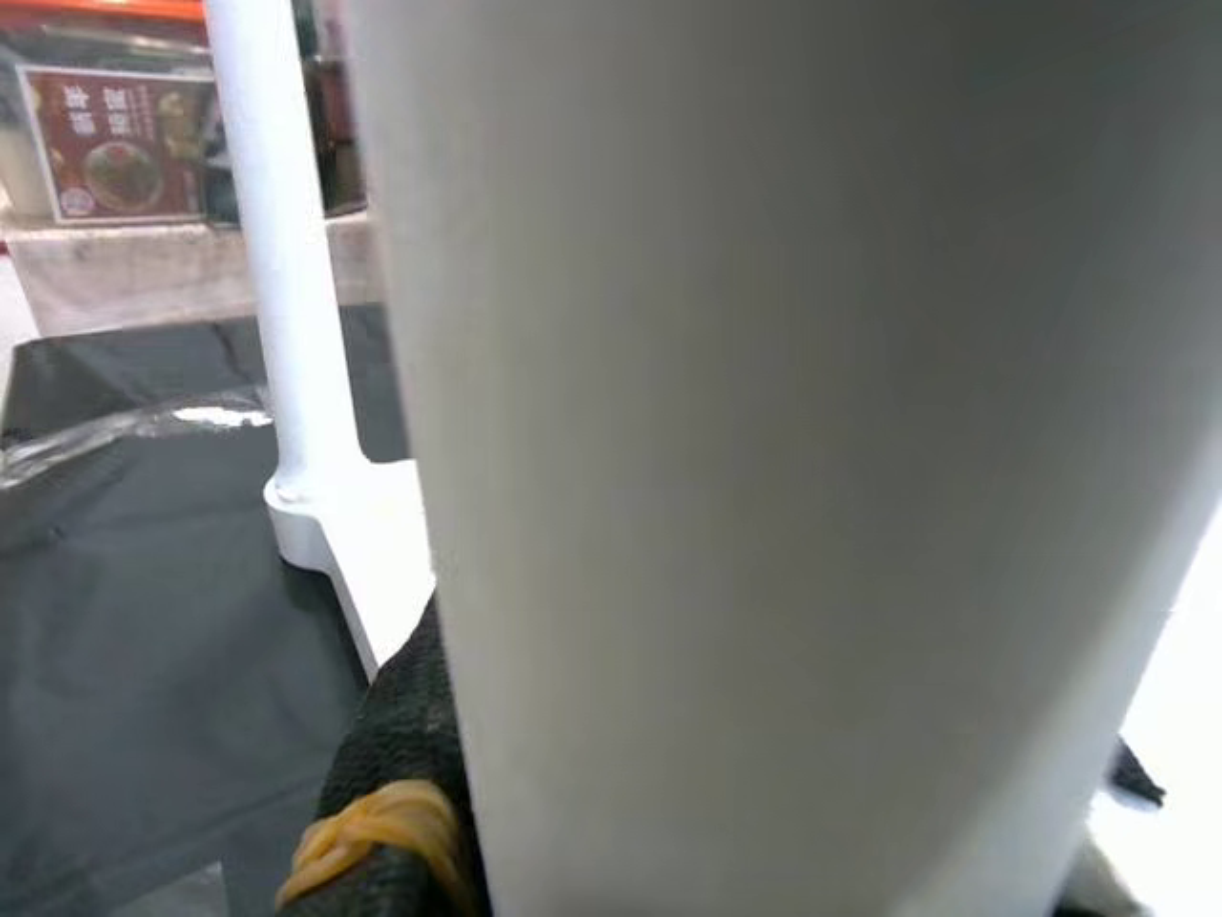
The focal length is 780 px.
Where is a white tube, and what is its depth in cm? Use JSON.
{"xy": [252, 37], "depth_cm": 28.9}
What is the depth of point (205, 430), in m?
0.51
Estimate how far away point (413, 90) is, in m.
0.05
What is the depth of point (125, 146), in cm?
104.5
